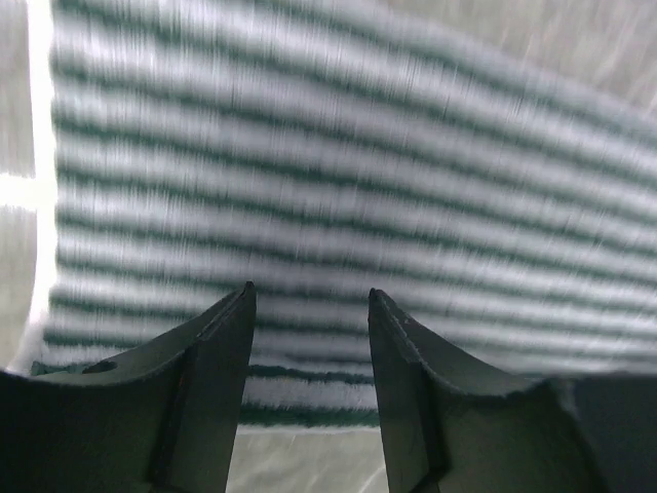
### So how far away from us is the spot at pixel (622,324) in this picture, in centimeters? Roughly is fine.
Roughly 24 cm.

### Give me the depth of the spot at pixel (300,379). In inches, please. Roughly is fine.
Roughly 8 in.

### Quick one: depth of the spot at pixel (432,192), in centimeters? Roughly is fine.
Roughly 19 cm.

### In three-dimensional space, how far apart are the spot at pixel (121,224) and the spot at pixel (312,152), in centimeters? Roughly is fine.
Roughly 8 cm.

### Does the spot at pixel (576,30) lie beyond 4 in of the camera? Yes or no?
Yes.

